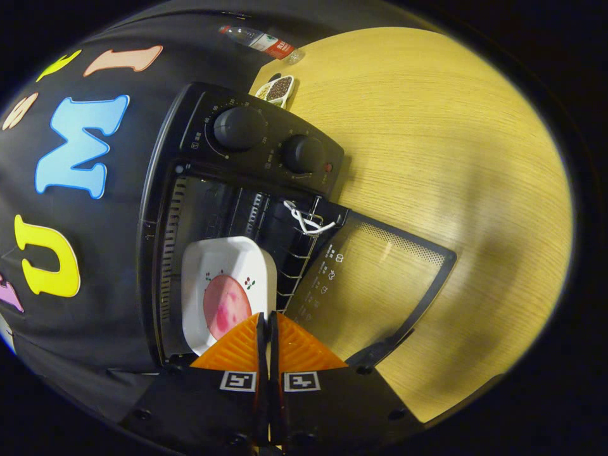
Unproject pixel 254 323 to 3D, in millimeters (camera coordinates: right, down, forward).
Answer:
(-30, 71, 117)

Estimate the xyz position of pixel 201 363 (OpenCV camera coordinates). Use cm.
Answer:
(-4.5, 7.3, 6.8)

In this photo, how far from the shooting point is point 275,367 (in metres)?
0.072

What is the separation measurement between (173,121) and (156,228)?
0.270 feet

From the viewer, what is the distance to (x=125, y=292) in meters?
0.465

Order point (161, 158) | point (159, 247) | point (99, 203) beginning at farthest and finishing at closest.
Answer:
point (99, 203)
point (159, 247)
point (161, 158)

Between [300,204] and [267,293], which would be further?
[300,204]

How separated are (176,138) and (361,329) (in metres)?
0.246

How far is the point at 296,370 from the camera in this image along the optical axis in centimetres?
7.1

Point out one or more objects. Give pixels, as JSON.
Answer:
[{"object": "wooden table", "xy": [463, 158]}, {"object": "toaster oven", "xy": [216, 190]}, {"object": "white plate", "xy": [227, 256]}]

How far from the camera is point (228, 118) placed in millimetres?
104

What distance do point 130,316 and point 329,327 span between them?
0.734m

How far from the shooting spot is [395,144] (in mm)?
187

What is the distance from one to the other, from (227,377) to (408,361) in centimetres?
18.1

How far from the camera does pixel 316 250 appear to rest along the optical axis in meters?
0.208

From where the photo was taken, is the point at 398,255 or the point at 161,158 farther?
the point at 398,255

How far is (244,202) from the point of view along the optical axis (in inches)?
12.40

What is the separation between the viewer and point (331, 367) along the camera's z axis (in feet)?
0.246
